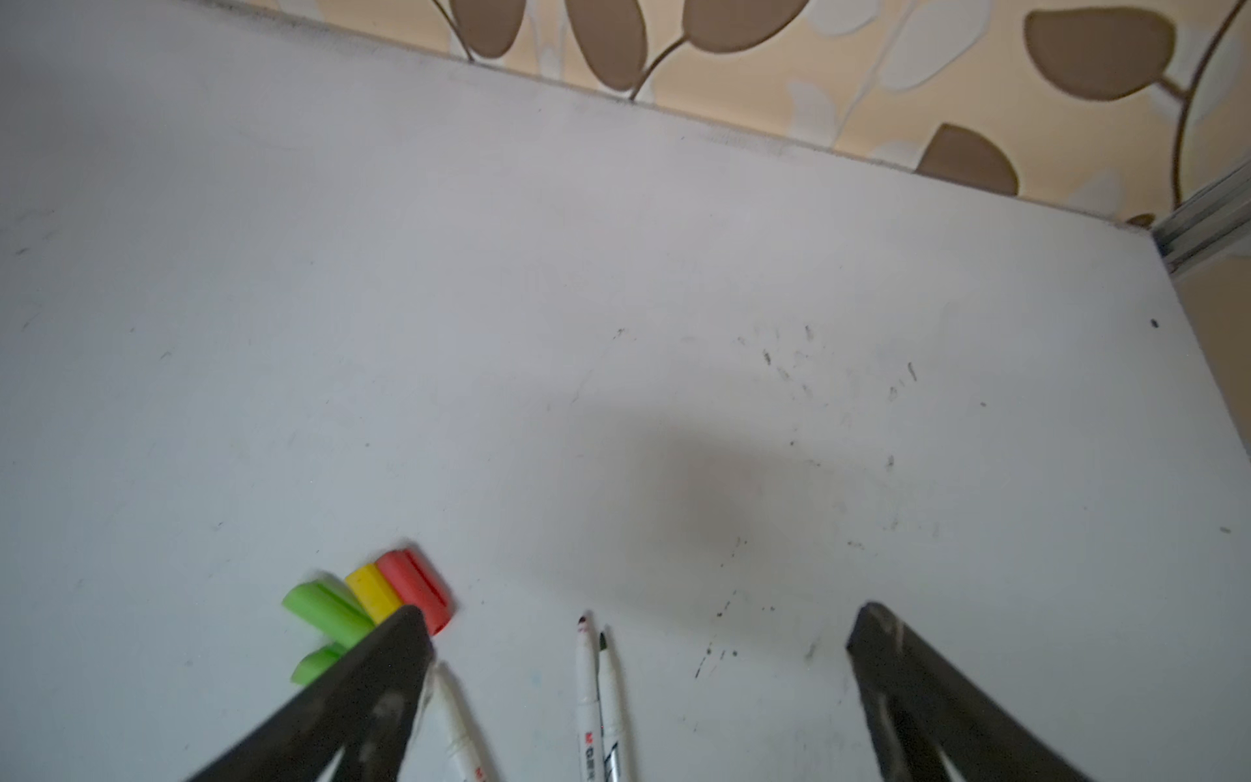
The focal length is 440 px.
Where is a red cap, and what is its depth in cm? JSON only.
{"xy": [414, 584], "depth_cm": 20.0}
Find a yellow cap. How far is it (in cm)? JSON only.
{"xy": [367, 582], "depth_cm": 19.9}
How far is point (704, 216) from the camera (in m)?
0.339
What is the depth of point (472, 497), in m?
0.229
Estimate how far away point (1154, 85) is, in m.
0.328
